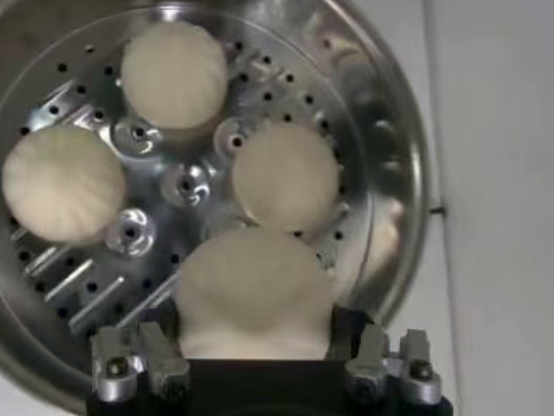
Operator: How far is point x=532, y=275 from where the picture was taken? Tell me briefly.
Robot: The estimated depth of point x=532, y=275 from the camera is 42.4 centimetres.
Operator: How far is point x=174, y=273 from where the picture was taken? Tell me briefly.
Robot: The estimated depth of point x=174, y=273 from the camera is 31.7 centimetres.
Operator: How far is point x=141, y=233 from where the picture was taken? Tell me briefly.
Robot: The estimated depth of point x=141, y=233 from the camera is 31.7 centimetres.
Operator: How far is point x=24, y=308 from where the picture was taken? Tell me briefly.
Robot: The estimated depth of point x=24, y=308 from the camera is 28.4 centimetres.
